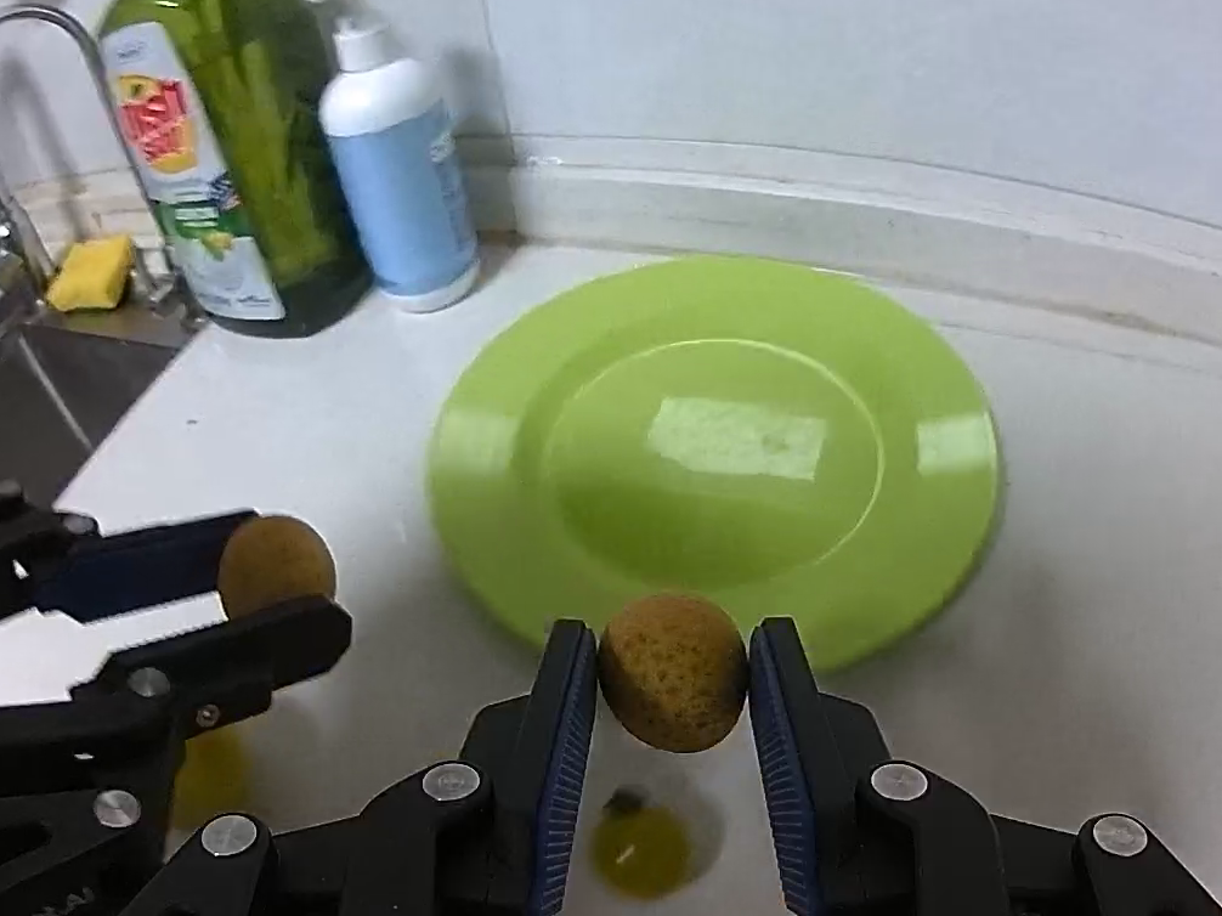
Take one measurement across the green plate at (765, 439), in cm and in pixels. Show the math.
Actual size: about 21.9 cm
Edge pixels: (433, 433), (999, 483)
Size in the image = sqrt((999 - 433)^2 + (483 - 433)^2) = 568 px
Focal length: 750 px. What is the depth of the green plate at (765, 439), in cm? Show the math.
Depth = focal length * actual size / size in the image = 750 * 21.9 / 568 = 28.9 cm
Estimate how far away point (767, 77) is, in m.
0.330
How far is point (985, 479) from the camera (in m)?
0.256
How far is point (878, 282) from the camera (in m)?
0.374
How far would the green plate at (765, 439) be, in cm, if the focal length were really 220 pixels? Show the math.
Depth = focal length * actual size / size in the image = 220 * 21.9 / 568 = 8.5 cm
